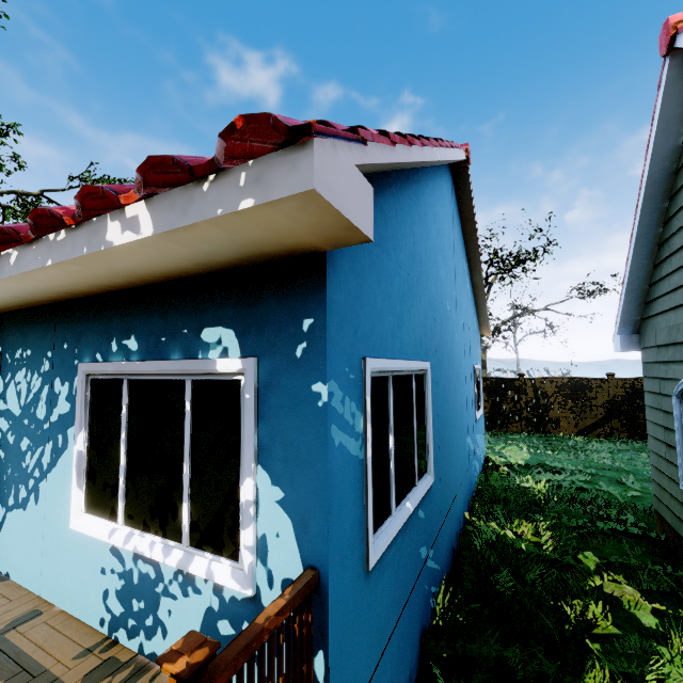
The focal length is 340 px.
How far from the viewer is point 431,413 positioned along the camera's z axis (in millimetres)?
4070

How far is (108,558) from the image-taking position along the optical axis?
2.69 meters

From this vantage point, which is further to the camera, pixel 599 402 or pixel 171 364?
pixel 599 402

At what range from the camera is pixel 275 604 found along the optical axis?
5.23 feet

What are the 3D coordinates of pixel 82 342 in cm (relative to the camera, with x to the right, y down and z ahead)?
(-232, 0, 306)

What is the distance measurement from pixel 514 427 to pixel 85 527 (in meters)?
15.3

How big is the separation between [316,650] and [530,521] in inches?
243

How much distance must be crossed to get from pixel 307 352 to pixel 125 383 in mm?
1752

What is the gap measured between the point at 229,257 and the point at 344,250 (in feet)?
2.31

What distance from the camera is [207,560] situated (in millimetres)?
2221

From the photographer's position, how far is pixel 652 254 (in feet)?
17.5

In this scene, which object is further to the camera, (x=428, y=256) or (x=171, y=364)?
(x=428, y=256)

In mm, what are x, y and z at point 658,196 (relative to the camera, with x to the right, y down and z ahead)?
(4478, -2039, 4816)

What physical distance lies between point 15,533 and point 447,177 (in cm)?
766

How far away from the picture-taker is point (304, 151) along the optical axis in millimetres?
1310

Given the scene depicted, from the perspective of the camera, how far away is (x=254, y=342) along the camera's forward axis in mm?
2166

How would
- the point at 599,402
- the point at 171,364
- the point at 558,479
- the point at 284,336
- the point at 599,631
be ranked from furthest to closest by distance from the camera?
1. the point at 599,402
2. the point at 558,479
3. the point at 599,631
4. the point at 171,364
5. the point at 284,336

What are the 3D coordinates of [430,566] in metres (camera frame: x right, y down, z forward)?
(0.99, 2.50, 3.80)

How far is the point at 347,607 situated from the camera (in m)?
2.00

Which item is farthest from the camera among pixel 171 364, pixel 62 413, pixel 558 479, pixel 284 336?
pixel 558 479

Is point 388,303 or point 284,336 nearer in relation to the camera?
point 284,336

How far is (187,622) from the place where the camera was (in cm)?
227

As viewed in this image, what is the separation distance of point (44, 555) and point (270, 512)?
2705 mm
